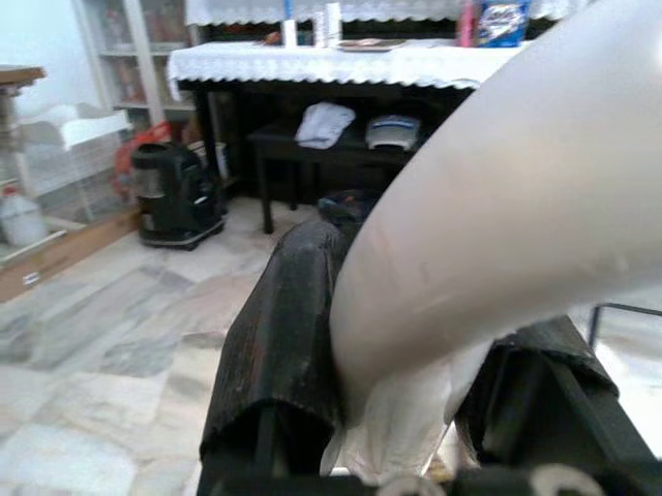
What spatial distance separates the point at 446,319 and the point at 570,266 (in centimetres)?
1.8

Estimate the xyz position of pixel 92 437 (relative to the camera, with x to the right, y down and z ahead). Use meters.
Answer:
(-0.558, 0.447, 0.974)

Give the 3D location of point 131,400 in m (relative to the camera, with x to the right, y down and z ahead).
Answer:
(-0.507, 0.391, 1.058)

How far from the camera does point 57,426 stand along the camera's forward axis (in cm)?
100.2

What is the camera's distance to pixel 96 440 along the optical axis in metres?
0.97

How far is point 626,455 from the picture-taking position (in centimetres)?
6.1

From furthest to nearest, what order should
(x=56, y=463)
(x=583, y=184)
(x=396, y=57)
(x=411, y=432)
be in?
(x=396, y=57), (x=56, y=463), (x=411, y=432), (x=583, y=184)

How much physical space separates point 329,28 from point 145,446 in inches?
56.10

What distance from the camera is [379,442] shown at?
7.2cm

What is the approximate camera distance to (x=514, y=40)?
1.30 meters

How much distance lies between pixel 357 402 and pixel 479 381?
0.02 meters

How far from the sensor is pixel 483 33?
132.4 cm

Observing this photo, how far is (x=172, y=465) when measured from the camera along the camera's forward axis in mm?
917

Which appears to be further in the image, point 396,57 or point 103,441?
point 396,57

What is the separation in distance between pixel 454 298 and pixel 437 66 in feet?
4.68

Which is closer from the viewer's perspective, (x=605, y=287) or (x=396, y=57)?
(x=605, y=287)

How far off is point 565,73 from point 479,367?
45 millimetres

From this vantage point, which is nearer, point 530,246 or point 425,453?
point 530,246

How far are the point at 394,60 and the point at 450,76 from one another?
188mm

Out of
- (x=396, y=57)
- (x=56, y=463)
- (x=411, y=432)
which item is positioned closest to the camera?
(x=411, y=432)

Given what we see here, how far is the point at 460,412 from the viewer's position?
0.08m

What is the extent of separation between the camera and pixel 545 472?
7.0cm

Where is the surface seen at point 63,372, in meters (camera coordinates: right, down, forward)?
(-0.732, 0.346, 1.140)
